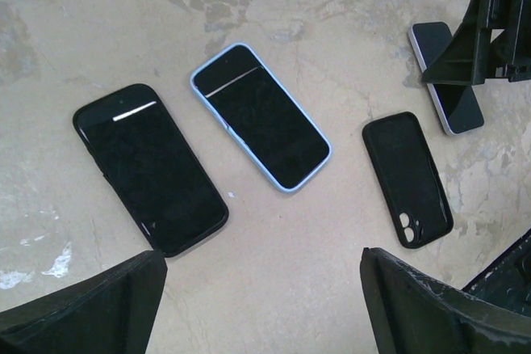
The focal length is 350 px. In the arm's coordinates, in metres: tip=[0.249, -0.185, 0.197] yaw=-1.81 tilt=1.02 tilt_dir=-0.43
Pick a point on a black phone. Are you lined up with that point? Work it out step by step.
Black phone: at (148, 179)
Going straight down, the gripper lands at: (211, 254)
Offset right in the picture ≈ -0.059 m
Offset up in the picture ≈ 0.066 m
Picture right, in the arm's axes = (cos(yaw), sin(yaw)) = (cos(-1.81), sin(-1.81)) = (-0.237, -0.972)
Picture up, in the arm's axes = (-sin(yaw), cos(yaw)) = (0.972, -0.237)
Move = offset right · picture right + offset up · picture up = -0.059 · (-0.237, -0.972) + 0.066 · (0.972, -0.237) = (0.078, 0.042) m
Goal = tip + move = (0.249, -0.185) + (0.078, 0.042) = (0.327, -0.143) m
Distance to move = √(0.078² + 0.042²) = 0.089 m
Lined up (within 0.02 m)? 0.089 ≥ 0.02, so no
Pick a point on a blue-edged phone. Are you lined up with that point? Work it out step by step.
Blue-edged phone: at (261, 113)
Going straight down, the gripper lands at: (211, 254)
Offset right in the picture ≈ 0.042 m
Offset up in the picture ≈ 0.139 m
Picture right, in the arm's axes = (cos(yaw), sin(yaw)) = (cos(-1.81), sin(-1.81)) = (-0.237, -0.972)
Picture up, in the arm's axes = (-sin(yaw), cos(yaw)) = (0.972, -0.237)
Move = offset right · picture right + offset up · picture up = 0.042 · (-0.237, -0.972) + 0.139 · (0.972, -0.237) = (0.125, -0.074) m
Goal = tip + move = (0.249, -0.185) + (0.125, -0.074) = (0.374, -0.259) m
Distance to move = √(0.125² + (-0.074)²) = 0.145 m
Lined up (within 0.02 m)? 0.145 ≥ 0.02, so no
